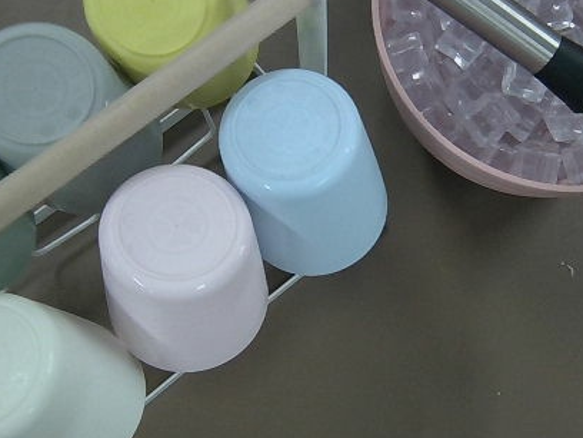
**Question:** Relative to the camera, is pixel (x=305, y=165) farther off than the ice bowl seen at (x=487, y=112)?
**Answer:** nope

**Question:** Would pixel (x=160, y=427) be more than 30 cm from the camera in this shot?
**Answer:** yep

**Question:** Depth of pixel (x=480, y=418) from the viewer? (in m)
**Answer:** approximately 0.388 m

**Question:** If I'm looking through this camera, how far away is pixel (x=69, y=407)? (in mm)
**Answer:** approximately 254 mm

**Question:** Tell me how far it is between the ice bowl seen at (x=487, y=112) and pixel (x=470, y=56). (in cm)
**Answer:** approximately 3.4 cm

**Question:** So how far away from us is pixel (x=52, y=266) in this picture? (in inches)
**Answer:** approximately 16.4 in

